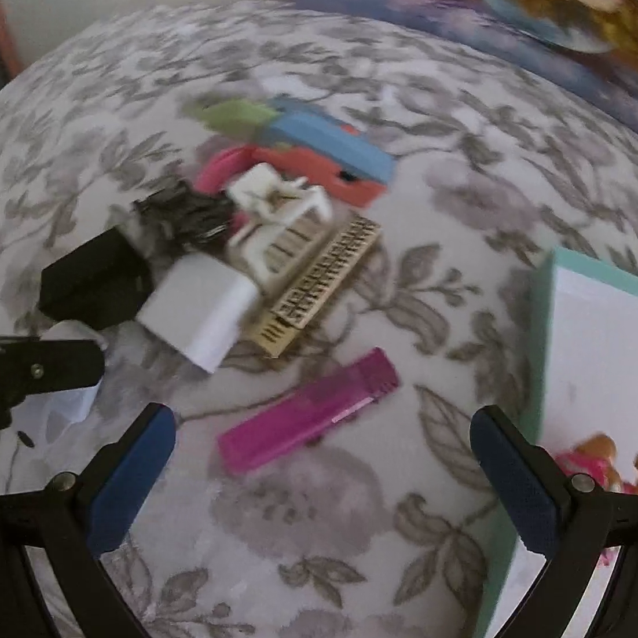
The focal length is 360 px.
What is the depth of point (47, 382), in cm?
9.3
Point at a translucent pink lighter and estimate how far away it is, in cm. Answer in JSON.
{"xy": [321, 404], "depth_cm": 14.0}
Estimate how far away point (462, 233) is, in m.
0.19
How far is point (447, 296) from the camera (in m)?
0.17
